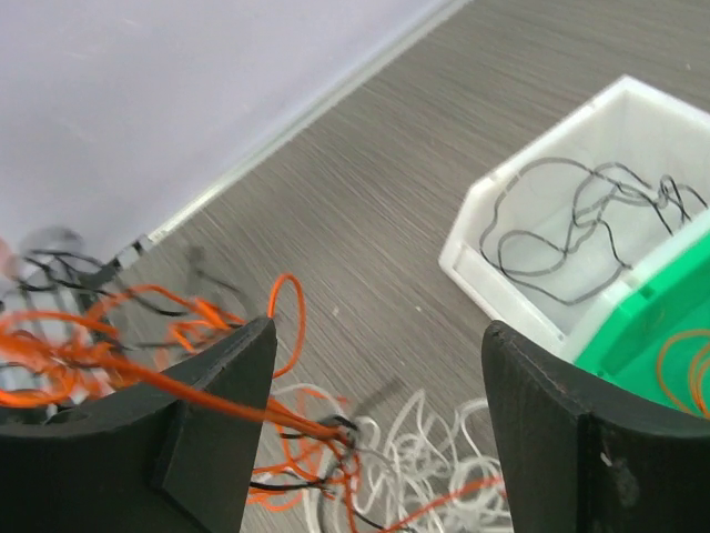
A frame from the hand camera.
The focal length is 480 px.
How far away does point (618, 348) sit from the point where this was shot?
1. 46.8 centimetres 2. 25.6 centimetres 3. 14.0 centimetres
2
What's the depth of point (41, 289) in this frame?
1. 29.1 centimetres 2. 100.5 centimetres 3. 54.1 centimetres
3
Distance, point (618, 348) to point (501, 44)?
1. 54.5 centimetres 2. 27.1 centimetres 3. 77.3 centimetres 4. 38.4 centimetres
4
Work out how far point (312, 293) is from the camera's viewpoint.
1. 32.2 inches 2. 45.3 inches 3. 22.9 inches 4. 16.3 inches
4
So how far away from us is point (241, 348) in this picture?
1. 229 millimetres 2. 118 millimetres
2
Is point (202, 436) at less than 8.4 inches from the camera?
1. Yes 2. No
1
